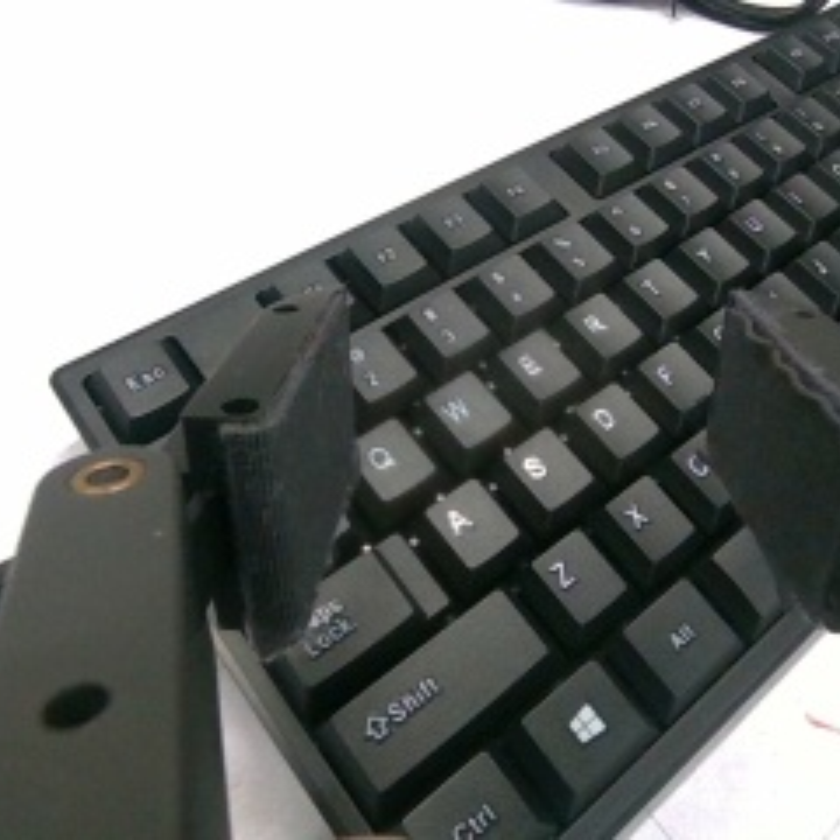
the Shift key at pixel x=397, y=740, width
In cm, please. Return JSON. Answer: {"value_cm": 1.7}
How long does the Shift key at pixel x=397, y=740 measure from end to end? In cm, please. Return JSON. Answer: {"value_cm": 3.8}
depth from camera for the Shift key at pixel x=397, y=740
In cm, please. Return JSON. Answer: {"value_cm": 11.9}
